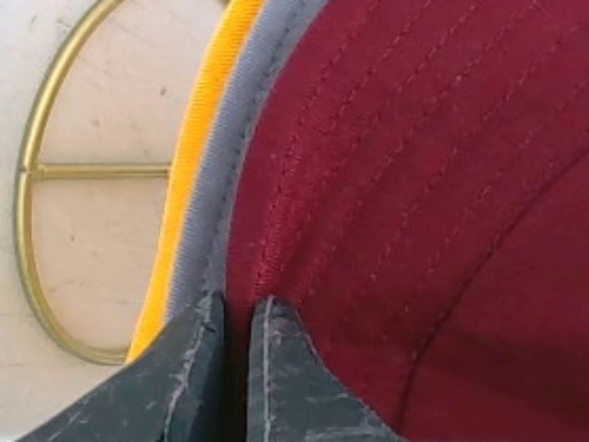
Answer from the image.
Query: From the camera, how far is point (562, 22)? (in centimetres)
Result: 18.0 centimetres from the camera.
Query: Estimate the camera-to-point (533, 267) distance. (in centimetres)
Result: The depth is 18.0 centimetres.
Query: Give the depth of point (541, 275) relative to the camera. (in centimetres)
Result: The depth is 18.0 centimetres.
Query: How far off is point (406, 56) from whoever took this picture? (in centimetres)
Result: 16.5 centimetres or so.
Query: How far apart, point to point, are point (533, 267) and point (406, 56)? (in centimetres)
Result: Estimated: 5.4 centimetres.
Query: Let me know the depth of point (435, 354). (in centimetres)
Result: About 17.4 centimetres.
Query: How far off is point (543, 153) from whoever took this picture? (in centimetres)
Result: Around 18.2 centimetres.
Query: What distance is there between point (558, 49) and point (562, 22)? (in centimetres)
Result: Close to 0.6 centimetres.
